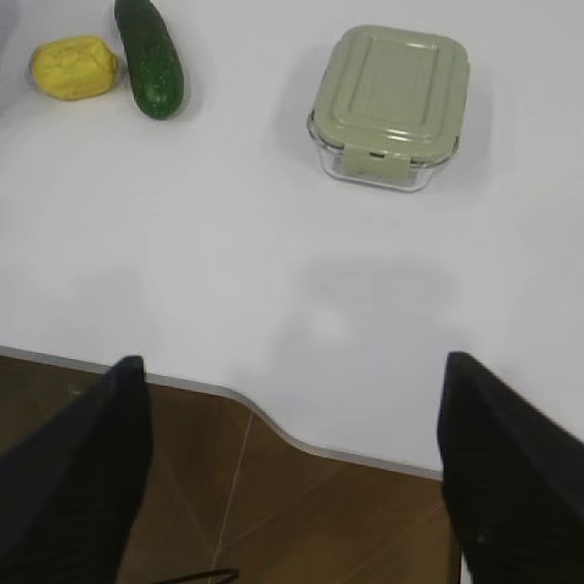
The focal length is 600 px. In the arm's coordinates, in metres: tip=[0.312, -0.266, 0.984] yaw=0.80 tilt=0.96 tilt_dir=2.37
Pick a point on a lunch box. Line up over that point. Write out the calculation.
Lunch box: pixel (392, 102)
Where the gripper would land: (281, 538)
Offset right in the picture ≈ 0.078 m
Offset up in the picture ≈ 0.276 m
Picture right, in the arm's axes = (cos(yaw), sin(yaw)) = (cos(0.80), sin(0.80)) = (0.697, 0.717)
Picture up, in the arm's axes = (-sin(yaw), cos(yaw)) = (-0.717, 0.697)
Move = offset right * picture right + offset up * picture up = 0.078 * (0.697, 0.717) + 0.276 * (-0.717, 0.697) = (-0.144, 0.248) m
New position = tip + move = (0.312, -0.266) + (-0.144, 0.248) = (0.168, -0.018) m
Distance to move = sqrt((-0.144)^2 + 0.248^2) = 0.287 m
Lined up before moving (within 0.02 m)? 0.287 >= 0.02, so no
